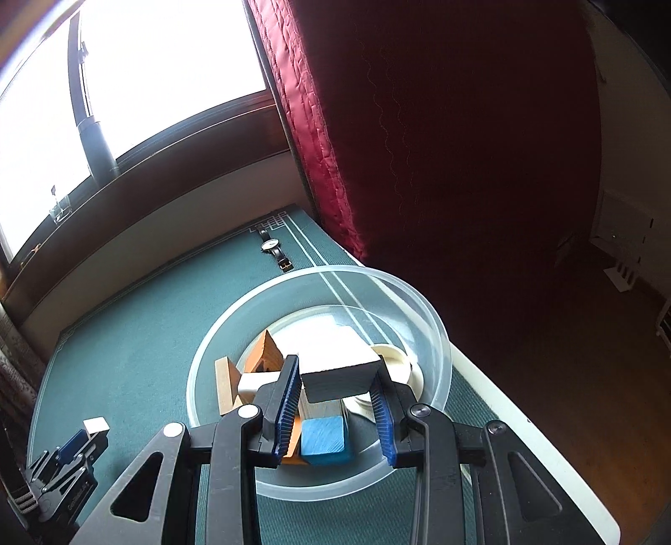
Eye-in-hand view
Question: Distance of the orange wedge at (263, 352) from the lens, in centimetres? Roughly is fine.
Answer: 20 cm

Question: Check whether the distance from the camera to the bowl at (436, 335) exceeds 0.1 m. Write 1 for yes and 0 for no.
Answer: 1

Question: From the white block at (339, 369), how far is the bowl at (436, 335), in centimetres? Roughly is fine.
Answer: 12 cm

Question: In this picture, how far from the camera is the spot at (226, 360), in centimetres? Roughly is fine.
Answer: 22 cm

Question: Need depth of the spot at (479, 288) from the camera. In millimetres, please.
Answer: 513 mm

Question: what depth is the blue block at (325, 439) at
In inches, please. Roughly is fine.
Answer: 6 in

